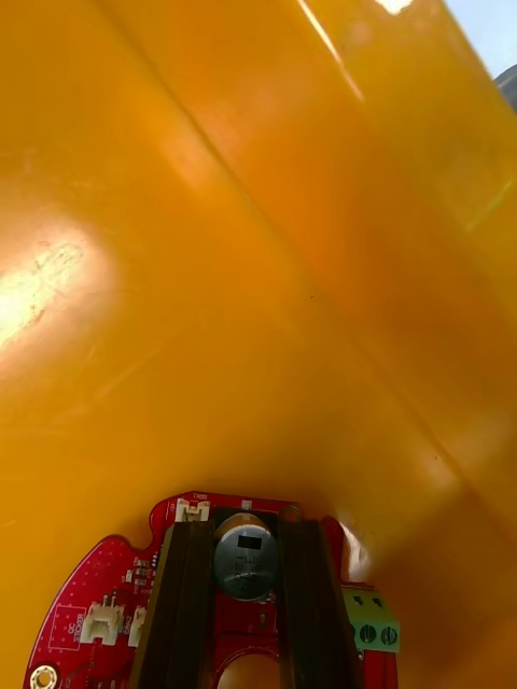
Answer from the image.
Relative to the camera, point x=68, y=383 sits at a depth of four inches.
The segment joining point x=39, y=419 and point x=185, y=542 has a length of two inches.
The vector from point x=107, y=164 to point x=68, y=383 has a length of two inches.
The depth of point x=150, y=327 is four inches.
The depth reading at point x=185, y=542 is four inches.
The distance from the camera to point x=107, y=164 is four inches.
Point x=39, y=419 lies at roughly four inches from the camera.
